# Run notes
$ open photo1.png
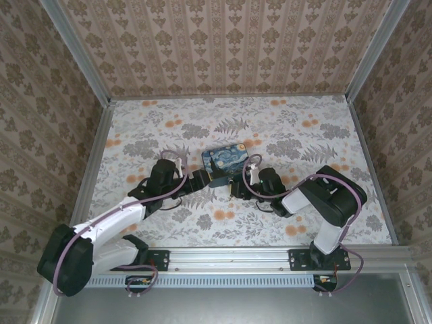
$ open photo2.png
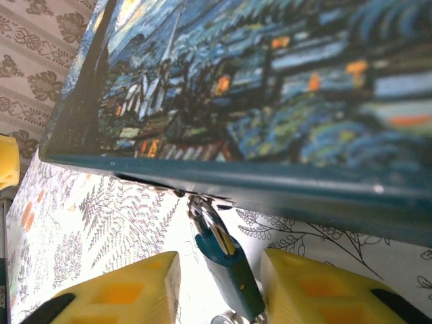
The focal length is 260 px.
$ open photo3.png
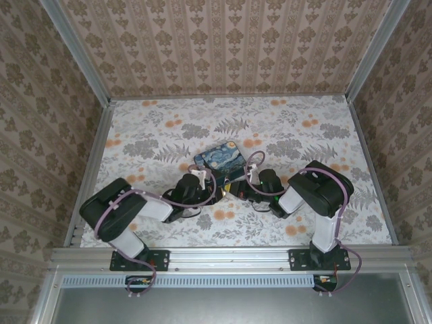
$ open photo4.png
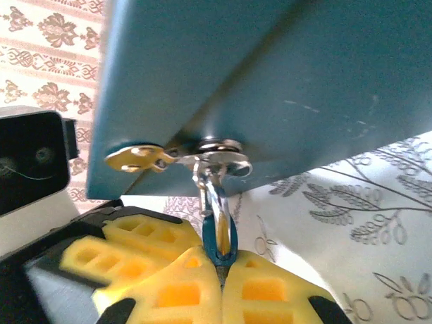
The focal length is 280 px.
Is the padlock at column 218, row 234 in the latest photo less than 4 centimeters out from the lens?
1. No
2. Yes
1.

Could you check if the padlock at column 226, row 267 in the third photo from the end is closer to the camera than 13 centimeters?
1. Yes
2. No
1.

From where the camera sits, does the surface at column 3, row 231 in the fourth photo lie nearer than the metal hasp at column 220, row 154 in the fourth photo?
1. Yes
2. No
2.

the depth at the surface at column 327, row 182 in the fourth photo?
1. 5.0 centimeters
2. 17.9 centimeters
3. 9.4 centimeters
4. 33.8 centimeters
3.

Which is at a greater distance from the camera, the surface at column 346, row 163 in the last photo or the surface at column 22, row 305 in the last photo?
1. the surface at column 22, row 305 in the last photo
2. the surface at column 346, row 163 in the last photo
1.

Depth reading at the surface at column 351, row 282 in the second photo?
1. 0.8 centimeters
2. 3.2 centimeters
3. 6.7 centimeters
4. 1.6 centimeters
3.

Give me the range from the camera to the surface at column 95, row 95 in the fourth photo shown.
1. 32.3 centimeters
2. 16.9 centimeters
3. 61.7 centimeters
3.

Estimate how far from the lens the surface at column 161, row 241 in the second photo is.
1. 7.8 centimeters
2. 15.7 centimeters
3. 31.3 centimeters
2.

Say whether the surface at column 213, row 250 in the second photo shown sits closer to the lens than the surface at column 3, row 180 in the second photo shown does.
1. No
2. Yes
2.

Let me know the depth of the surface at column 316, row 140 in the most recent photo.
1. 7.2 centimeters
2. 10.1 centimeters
1.

